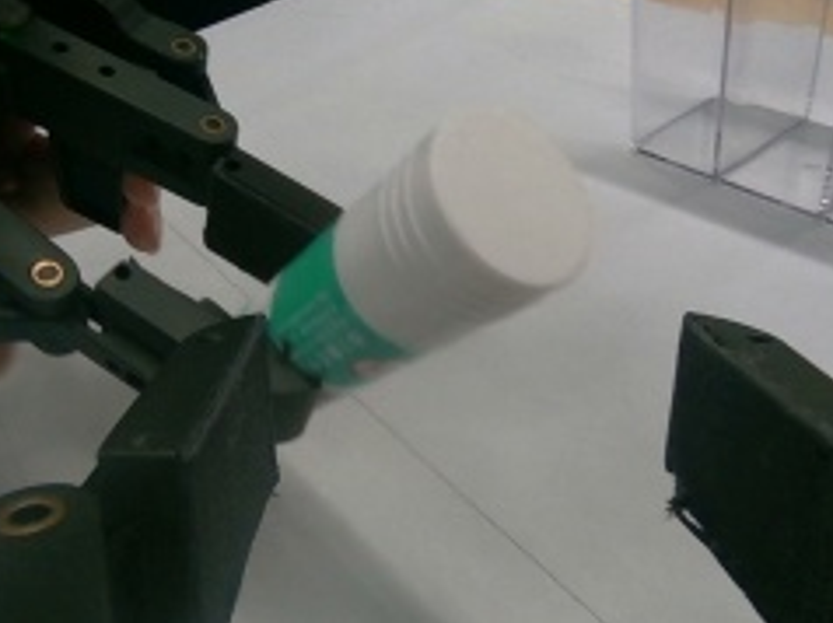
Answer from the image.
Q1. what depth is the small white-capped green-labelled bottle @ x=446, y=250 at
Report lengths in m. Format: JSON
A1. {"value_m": 0.099}

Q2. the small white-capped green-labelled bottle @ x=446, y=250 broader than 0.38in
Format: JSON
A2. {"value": true}

